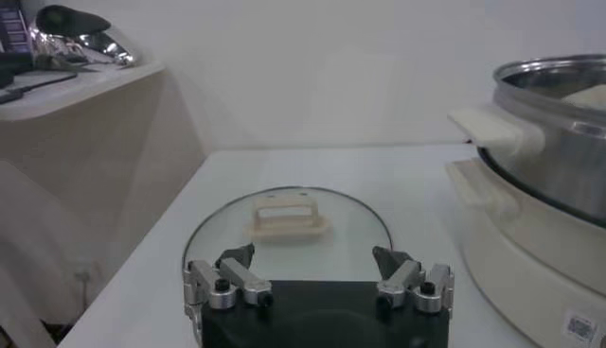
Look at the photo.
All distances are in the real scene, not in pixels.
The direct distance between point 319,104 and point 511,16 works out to 15.1 inches.
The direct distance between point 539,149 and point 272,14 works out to 20.3 inches.
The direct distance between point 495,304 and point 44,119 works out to 36.5 inches.
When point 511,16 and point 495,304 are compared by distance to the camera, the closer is point 495,304.
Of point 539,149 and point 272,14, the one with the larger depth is point 272,14.
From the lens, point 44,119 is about 28.1 inches away.
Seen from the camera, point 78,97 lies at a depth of 17.0 inches.
